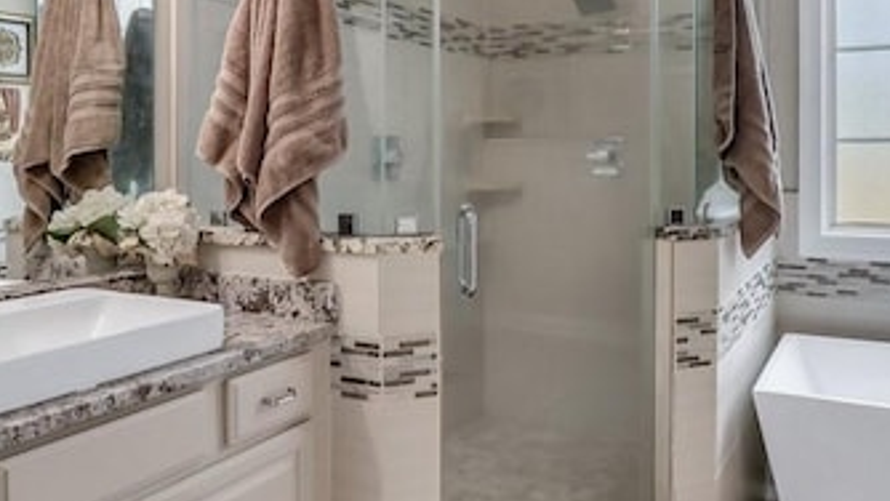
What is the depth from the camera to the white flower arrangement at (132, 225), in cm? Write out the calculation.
Edges: (47, 224), (199, 231)
Actual size across the line of sight ≈ 35.9 cm
Apparent size = √((199 - 47)² + (231 - 224)²) = 152 px
Focal length ≈ 800 px
Distance from the camera = focal length × actual size / apparent size = 800 × 35.9 / 152 = 188.9 cm
